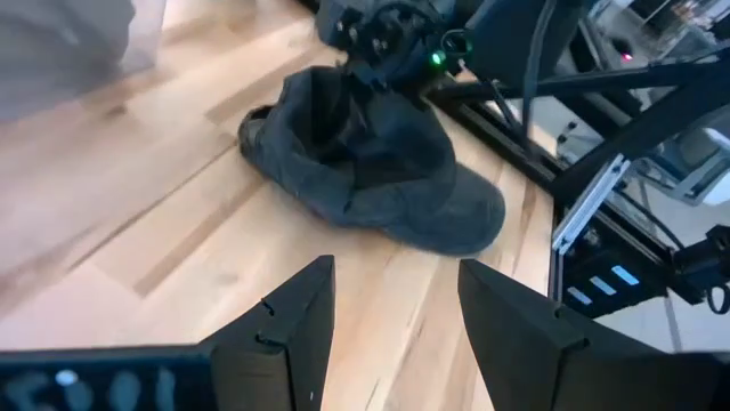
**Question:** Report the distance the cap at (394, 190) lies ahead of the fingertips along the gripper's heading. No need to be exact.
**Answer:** I'd say 19 cm.

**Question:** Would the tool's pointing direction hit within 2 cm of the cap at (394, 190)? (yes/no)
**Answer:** no

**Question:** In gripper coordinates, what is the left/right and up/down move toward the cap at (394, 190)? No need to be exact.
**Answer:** Shift 1 cm right and 3 cm down.

